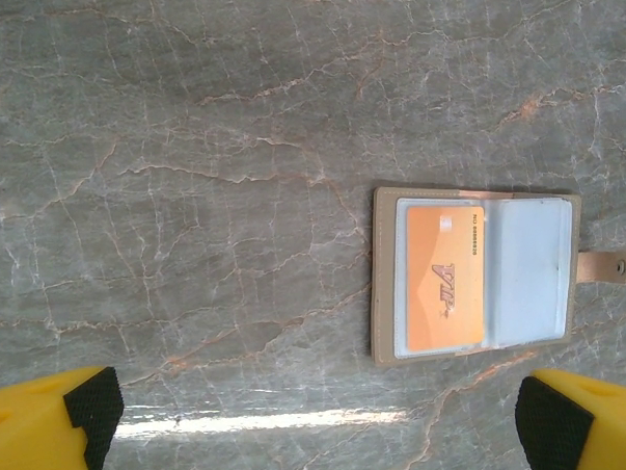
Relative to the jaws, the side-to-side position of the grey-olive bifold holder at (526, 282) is 134 mm to the right.
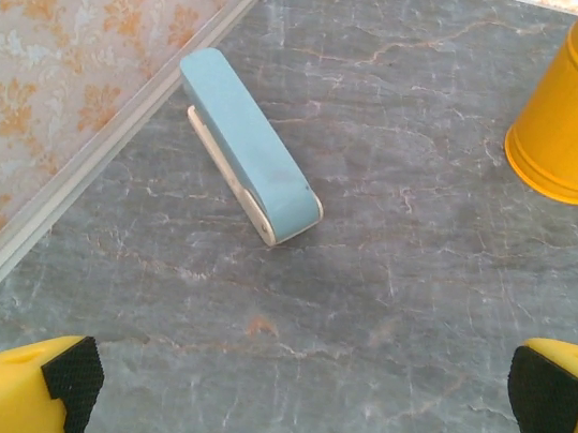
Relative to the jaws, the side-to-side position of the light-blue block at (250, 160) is 36 mm to the left.
